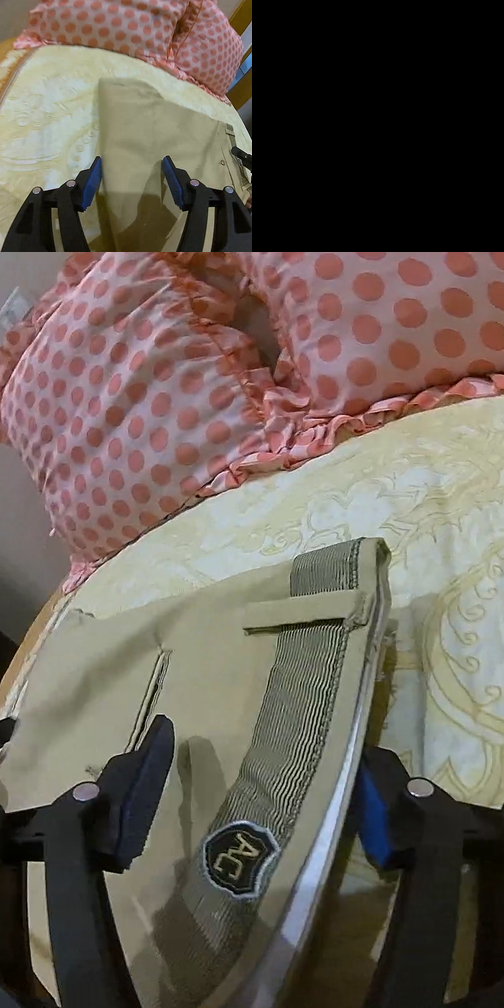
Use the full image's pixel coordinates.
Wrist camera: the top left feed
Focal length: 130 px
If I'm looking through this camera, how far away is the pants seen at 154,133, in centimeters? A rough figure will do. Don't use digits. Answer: sixteen centimetres
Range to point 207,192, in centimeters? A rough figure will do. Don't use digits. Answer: six centimetres
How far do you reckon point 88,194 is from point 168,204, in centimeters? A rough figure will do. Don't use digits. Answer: nine centimetres
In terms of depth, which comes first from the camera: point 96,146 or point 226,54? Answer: point 96,146
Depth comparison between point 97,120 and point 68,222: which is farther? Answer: point 97,120
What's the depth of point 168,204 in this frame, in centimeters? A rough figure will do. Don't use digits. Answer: eleven centimetres
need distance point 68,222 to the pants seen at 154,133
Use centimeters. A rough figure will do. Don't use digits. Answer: fourteen centimetres
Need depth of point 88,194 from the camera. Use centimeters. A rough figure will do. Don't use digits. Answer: seven centimetres
